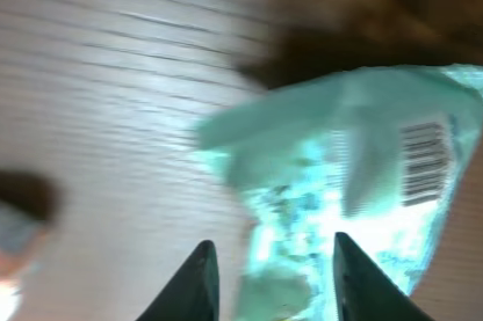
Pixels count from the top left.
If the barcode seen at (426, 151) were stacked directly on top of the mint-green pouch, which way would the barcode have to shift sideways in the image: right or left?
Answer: left
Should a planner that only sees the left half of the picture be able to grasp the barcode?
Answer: no
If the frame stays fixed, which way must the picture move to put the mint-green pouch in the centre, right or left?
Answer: left
